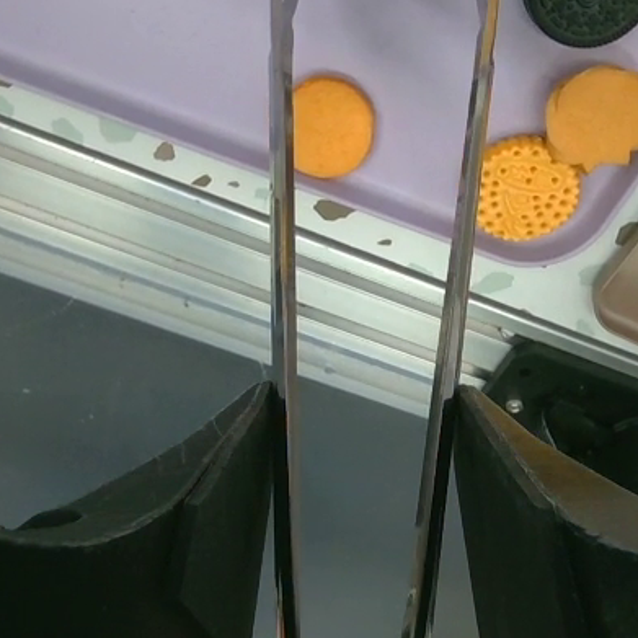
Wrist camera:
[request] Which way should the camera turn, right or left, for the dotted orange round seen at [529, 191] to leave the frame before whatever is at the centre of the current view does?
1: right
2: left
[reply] 2
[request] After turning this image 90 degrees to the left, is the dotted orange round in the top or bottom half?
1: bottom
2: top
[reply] 2
